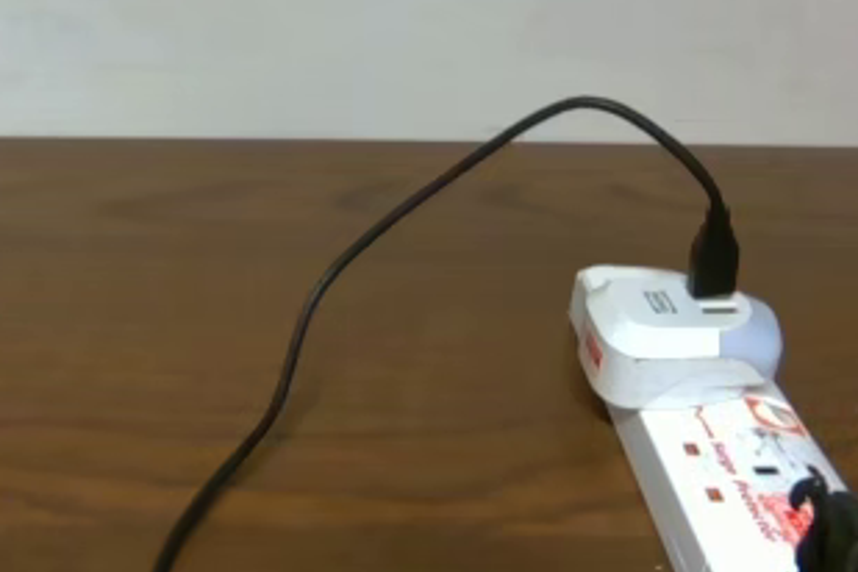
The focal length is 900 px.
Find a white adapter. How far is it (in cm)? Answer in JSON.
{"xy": [678, 354], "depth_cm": 32.4}
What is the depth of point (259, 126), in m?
0.610
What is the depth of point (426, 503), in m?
0.331
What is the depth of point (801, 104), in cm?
59.4
